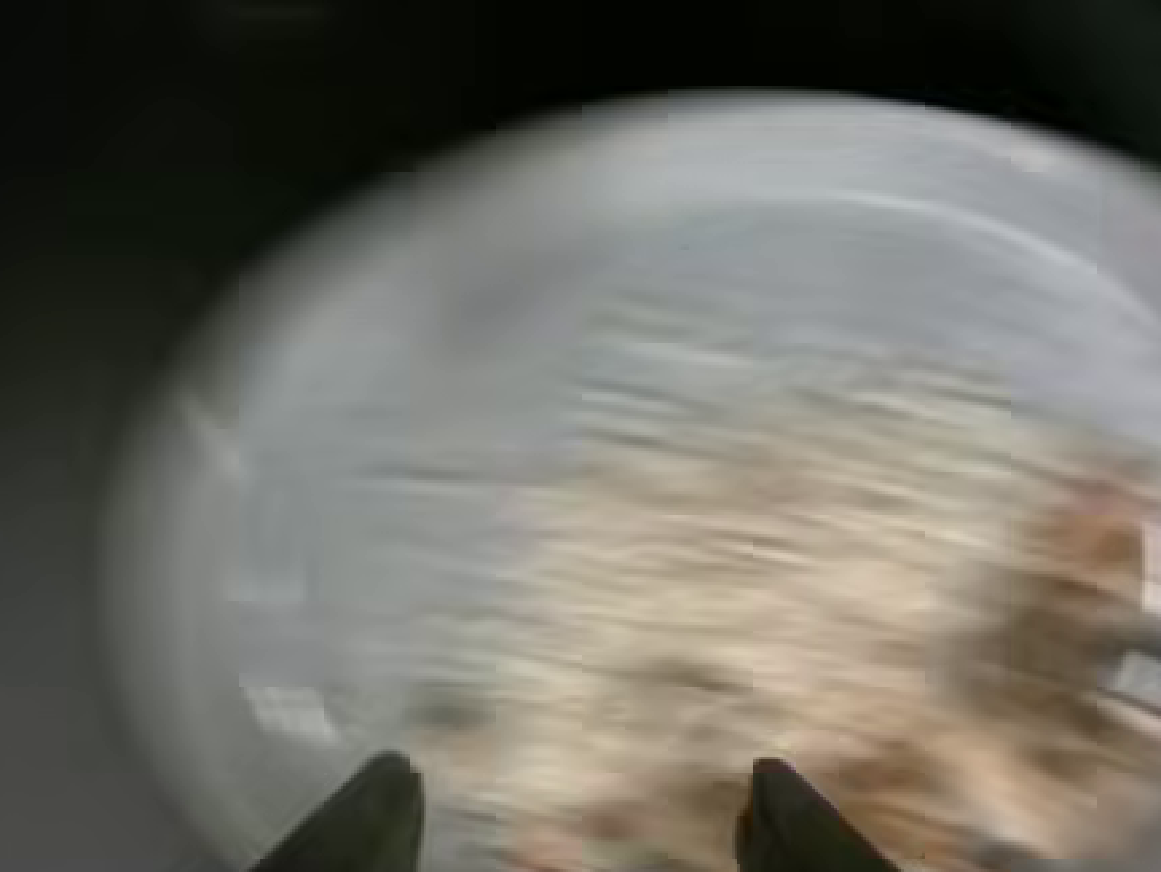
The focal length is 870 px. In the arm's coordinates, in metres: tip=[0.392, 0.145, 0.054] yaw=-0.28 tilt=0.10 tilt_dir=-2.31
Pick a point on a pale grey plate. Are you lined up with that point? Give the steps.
Pale grey plate: pixel (304, 537)
Going straight down, the gripper lands at: (592, 512)
Error right in the image ≈ -0.051 m
Error up in the image ≈ -0.007 m
Image right, in the arm's axes = (cos(yaw), sin(yaw)) = (cos(-0.28), sin(-0.28)) = (0.961, -0.276)
Image up, in the arm's axes = (-sin(yaw), cos(yaw)) = (0.276, 0.961)
Move = error right × image right + error up × image up = -0.051 × (0.961, -0.276) + (-0.007) × (0.276, 0.961) = (-0.051, 0.007) m
Target = tip + move = (0.392, 0.145) + (-0.051, 0.007) = (0.341, 0.152) m
Distance to move = √((-0.051)² + 0.007²) = 0.051 m
Lined up (within 0.02 m)? 0.051 ≥ 0.02, so no
